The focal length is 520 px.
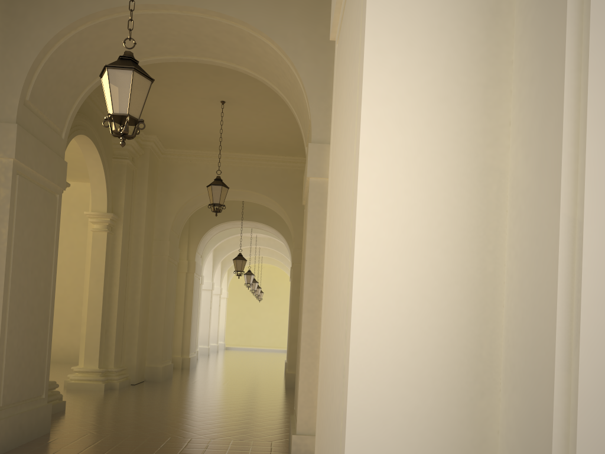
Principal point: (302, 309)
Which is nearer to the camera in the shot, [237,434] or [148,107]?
[237,434]

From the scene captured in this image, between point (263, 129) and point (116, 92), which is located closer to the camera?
point (116, 92)

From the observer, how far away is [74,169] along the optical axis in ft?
57.8

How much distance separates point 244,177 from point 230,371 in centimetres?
738

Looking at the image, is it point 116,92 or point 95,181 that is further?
point 95,181

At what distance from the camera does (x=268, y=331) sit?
4137cm

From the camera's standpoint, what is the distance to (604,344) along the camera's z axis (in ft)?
4.82

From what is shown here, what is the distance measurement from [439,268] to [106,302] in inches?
481

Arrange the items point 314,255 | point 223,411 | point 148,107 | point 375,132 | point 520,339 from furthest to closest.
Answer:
1. point 148,107
2. point 223,411
3. point 314,255
4. point 375,132
5. point 520,339

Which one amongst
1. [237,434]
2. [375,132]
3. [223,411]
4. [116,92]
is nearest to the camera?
[375,132]

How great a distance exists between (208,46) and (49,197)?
3083 millimetres

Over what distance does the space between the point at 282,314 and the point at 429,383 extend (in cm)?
3968

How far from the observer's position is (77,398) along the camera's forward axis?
429 inches

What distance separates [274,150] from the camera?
1434 cm

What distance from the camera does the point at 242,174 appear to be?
587 inches

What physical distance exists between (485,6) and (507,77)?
0.90 feet

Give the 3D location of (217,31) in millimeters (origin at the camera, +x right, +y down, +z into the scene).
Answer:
(-1128, -3695, 6881)

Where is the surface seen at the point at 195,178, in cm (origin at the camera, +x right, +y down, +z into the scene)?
(-308, -375, 1486)

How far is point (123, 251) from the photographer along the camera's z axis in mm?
13167

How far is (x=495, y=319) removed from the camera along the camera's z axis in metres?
1.86

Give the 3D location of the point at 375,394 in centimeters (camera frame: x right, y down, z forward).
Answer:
(26, 30, 184)

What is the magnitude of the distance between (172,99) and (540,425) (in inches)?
456

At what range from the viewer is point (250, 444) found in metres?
7.48
